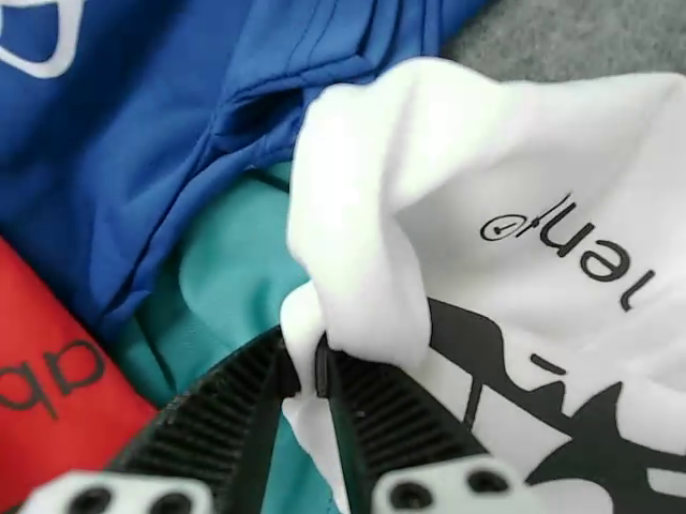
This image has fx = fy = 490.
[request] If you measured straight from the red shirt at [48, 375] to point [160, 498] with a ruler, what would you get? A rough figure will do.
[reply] 7 centimetres
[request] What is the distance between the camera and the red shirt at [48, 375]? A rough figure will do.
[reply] 13 centimetres
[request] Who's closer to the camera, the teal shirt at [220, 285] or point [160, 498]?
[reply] Point [160, 498]
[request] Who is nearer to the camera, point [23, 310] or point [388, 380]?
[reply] Point [388, 380]
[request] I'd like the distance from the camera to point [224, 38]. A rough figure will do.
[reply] 14 centimetres
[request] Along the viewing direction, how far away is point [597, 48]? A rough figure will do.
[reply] 15 centimetres
